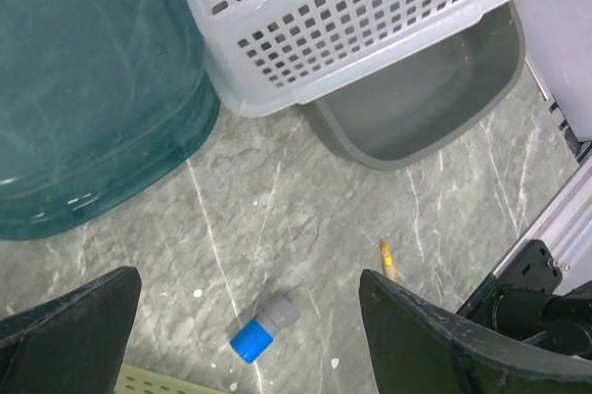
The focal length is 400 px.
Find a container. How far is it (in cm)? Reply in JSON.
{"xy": [383, 122], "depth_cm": 42.2}
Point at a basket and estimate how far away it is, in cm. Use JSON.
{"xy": [288, 41], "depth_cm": 25.9}
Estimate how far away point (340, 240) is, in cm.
40.7
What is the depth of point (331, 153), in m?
0.403
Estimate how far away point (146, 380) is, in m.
0.324
